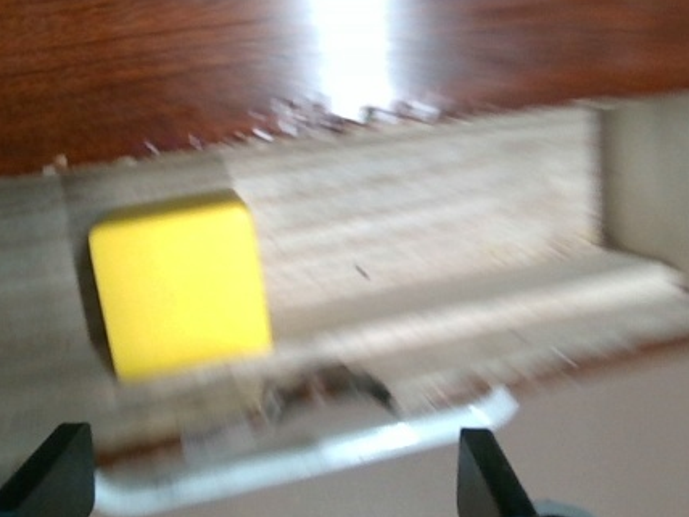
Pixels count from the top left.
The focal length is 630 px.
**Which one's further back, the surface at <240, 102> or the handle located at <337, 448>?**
handle located at <337, 448>

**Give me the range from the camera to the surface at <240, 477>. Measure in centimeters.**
19.2

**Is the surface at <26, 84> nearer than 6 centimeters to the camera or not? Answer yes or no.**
No

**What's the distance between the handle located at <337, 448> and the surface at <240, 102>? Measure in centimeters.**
10.9

